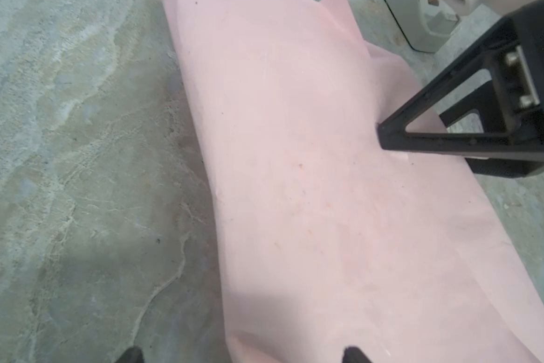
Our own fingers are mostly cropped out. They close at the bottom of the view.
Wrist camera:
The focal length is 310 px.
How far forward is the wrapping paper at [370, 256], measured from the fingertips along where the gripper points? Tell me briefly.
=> 5.9 centimeters.
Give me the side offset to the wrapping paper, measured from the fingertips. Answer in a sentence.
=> I'd say 6.0 centimeters to the right.
